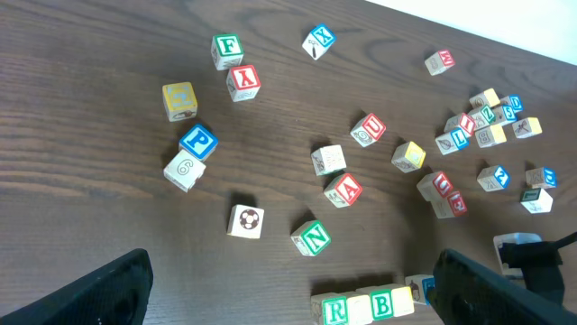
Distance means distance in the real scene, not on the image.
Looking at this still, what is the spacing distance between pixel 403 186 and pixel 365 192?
68mm

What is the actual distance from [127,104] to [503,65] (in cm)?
70.5

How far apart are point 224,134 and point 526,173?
554mm

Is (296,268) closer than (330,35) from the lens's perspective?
Yes

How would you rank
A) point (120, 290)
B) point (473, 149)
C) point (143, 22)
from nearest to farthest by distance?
1. point (120, 290)
2. point (143, 22)
3. point (473, 149)

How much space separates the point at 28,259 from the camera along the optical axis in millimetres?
256

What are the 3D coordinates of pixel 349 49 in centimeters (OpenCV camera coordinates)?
(9.2, -17.9, 46.1)

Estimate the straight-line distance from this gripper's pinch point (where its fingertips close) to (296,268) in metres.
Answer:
0.260

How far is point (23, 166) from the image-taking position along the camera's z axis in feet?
0.892

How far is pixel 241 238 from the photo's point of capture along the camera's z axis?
326mm

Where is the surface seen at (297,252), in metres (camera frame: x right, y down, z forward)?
(0.008, 0.105, 0.346)

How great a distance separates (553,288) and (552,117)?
54.6 cm

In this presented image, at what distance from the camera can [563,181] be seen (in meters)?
0.579

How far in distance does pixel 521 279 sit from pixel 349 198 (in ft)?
0.583

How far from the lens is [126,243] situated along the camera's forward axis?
0.285 metres

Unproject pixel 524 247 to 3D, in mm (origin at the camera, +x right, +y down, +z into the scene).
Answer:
(209, 76, 260)

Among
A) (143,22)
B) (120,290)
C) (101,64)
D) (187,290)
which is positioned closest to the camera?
(120,290)

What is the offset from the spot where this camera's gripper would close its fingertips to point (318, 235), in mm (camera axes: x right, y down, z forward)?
(32, 47, 233)

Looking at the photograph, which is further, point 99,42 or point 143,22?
point 143,22

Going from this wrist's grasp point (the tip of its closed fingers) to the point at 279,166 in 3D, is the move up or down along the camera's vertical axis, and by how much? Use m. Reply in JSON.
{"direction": "up", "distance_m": 0.029}

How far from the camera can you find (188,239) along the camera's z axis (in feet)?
1.007

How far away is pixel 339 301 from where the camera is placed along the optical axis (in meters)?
0.317

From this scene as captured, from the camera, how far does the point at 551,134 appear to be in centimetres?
60.6

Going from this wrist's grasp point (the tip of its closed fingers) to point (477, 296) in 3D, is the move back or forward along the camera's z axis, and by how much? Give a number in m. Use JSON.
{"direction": "back", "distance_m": 0.026}

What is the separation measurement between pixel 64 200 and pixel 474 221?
544 millimetres

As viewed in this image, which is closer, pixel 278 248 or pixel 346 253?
pixel 278 248

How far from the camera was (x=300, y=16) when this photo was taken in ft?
1.454
